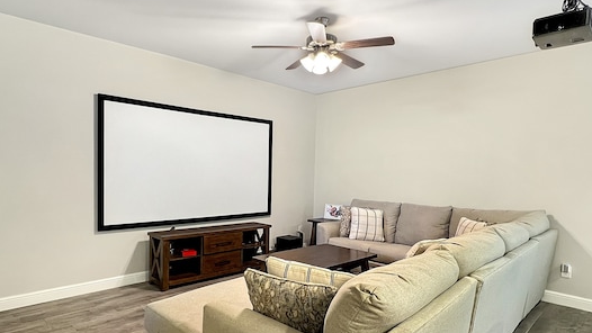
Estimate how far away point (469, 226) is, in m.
3.588
